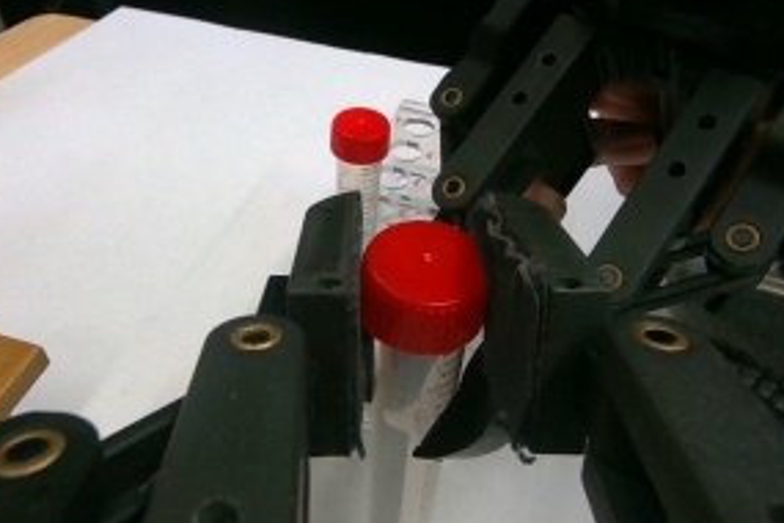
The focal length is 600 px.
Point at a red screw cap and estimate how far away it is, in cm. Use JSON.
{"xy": [425, 279], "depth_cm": 8.4}
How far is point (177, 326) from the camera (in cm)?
29.8
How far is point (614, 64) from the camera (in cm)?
13.7
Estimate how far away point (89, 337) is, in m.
0.29
